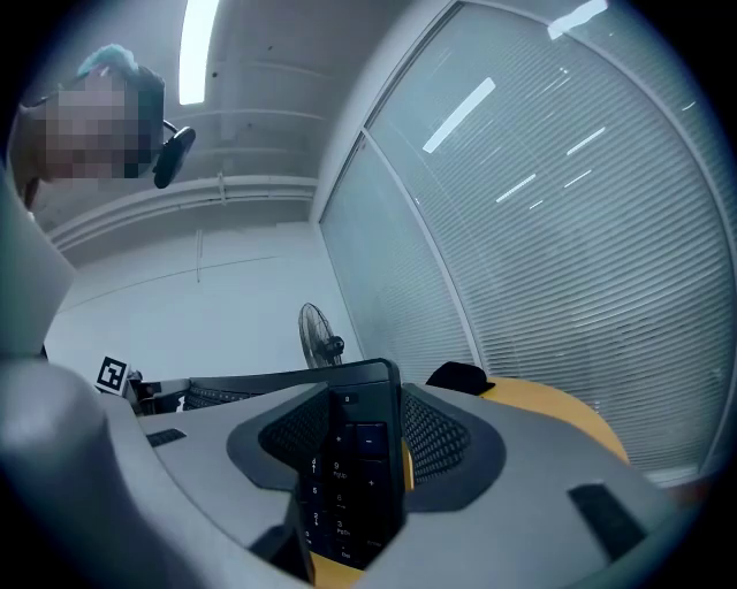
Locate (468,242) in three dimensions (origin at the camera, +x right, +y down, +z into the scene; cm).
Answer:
(40.9, -21.8, 64.4)

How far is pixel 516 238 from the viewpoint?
487 mm

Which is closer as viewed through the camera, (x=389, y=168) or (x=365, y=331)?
(x=389, y=168)

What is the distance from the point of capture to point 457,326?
0.754 metres

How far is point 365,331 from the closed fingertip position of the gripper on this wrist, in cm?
135.4

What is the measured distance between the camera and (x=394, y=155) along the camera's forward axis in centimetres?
82.8

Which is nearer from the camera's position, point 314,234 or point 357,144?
point 357,144

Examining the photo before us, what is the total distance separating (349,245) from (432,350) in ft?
3.300

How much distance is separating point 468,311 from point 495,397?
14.49 inches

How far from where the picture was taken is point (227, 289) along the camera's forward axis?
4.481 ft

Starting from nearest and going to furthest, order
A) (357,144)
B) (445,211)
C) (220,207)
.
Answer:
1. (445,211)
2. (357,144)
3. (220,207)

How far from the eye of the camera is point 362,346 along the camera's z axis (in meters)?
1.530

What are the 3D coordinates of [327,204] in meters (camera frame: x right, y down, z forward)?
(-0.401, -0.896, 1.575)

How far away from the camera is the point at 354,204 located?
48.66 inches

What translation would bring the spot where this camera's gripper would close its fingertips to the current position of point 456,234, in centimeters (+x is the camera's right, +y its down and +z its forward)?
(38.4, -31.5, 57.1)

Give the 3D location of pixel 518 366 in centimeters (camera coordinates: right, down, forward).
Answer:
(59.6, 28.3, 53.5)

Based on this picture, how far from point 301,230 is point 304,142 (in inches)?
46.46

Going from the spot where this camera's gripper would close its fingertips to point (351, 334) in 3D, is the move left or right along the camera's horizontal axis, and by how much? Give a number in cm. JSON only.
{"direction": "left", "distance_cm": 15.2}

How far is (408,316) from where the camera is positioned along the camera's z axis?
1015mm

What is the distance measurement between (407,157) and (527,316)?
3.049ft

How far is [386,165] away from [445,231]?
0.564 meters

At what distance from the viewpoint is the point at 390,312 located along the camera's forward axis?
113.5 cm

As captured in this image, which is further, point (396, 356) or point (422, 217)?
point (396, 356)

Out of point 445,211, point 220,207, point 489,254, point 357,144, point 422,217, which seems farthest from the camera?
point 220,207

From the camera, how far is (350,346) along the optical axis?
61.94 inches

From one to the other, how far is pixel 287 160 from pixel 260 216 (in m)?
0.845

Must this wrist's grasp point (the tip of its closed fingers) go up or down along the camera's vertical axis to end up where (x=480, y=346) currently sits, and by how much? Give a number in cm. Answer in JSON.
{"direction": "down", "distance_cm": 17.4}
